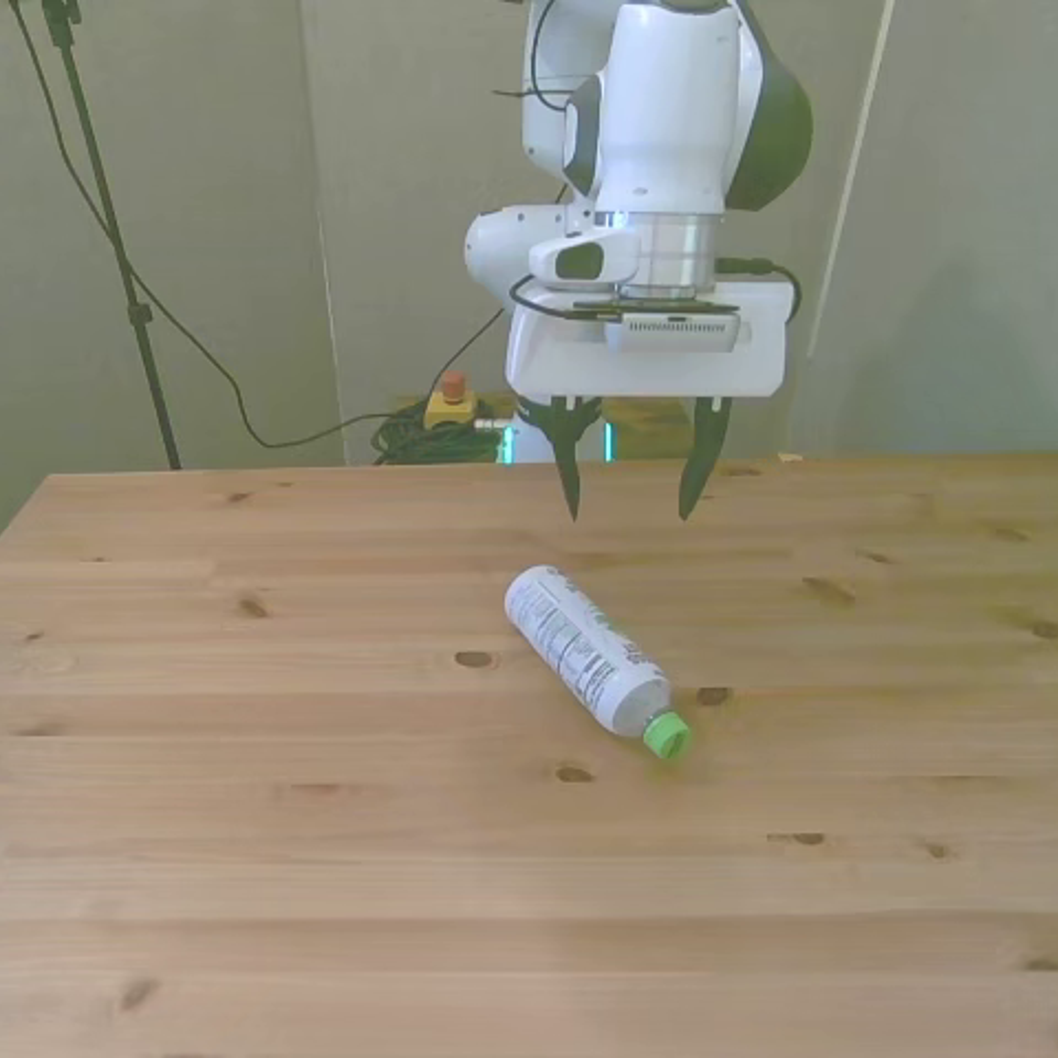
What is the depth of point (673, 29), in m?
0.527
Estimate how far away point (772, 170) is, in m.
0.630
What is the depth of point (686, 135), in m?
0.542
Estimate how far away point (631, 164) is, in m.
0.561
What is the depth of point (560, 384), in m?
0.626
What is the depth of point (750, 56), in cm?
66.4
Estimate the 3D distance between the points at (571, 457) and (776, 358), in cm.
16.2
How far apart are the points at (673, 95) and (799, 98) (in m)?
0.154
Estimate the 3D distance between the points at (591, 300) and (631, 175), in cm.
8.3
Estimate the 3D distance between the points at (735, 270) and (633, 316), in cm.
7.9
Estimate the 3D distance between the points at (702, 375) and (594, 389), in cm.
7.8
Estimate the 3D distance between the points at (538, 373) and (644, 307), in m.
0.085
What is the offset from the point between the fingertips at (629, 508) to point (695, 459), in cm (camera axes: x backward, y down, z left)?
2.5, -3.6, -4.5
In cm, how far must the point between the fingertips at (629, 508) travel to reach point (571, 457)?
6.8
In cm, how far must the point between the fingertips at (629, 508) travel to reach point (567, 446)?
7.7
